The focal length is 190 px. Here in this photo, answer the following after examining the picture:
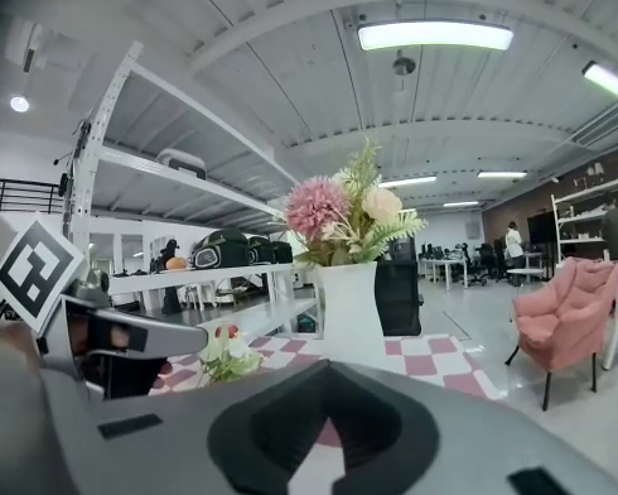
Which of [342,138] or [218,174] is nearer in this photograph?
[218,174]

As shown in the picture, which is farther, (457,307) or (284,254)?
(457,307)

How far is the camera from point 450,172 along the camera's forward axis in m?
3.667

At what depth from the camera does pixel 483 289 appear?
122.98 inches

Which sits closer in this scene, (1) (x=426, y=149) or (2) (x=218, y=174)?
(2) (x=218, y=174)

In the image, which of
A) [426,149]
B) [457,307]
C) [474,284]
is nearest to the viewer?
[457,307]

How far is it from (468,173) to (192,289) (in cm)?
698.5

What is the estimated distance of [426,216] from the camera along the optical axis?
15.828 feet

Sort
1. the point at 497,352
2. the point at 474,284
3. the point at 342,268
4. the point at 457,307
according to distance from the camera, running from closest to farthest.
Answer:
the point at 342,268
the point at 497,352
the point at 457,307
the point at 474,284

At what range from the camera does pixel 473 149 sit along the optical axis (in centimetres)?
266.5

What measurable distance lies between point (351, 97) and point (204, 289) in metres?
4.258

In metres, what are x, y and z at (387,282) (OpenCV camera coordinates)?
(0.552, 0.239, 1.247)

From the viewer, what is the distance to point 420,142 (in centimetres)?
271.1

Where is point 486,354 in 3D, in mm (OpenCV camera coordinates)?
(1628, 957, 1147)

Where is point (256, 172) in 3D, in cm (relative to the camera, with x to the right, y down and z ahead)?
(-46.1, -65.8, 163.2)

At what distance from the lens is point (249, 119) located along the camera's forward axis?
2.063 meters

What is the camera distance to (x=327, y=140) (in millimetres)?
2730

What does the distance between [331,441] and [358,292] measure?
0.211 metres

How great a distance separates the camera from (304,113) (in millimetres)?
2207

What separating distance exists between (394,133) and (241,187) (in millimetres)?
2200

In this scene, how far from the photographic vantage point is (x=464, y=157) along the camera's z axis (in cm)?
297.6

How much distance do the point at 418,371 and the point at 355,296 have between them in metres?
0.270

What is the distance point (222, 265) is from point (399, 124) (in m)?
2.854
